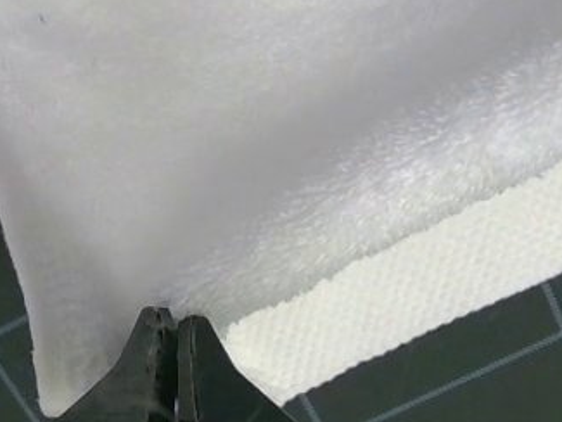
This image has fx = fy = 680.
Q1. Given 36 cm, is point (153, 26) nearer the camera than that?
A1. Yep.

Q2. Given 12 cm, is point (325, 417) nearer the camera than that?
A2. Nope.

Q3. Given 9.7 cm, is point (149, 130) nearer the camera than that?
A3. Nope.

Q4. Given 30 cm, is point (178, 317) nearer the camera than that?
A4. Yep.

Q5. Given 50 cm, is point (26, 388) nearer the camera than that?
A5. Yep.

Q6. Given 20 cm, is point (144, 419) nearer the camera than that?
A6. Yep.

